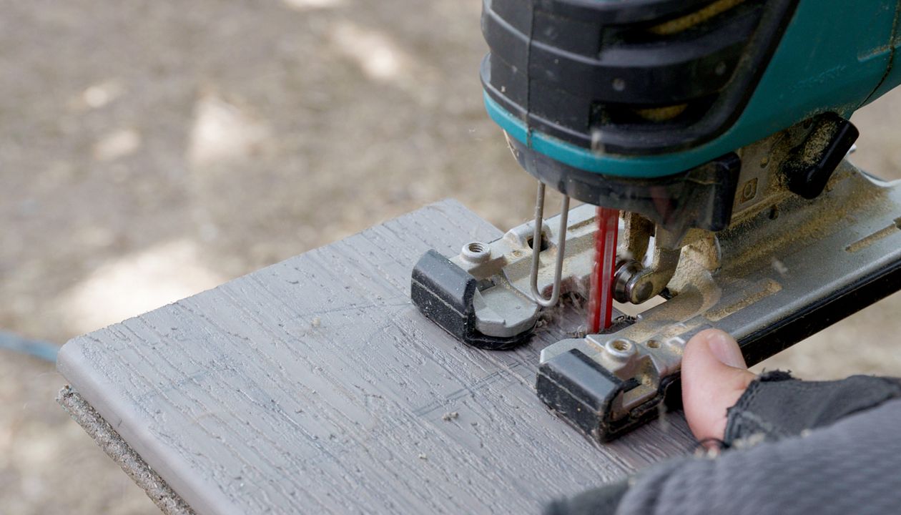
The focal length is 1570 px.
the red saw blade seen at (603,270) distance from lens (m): 0.47
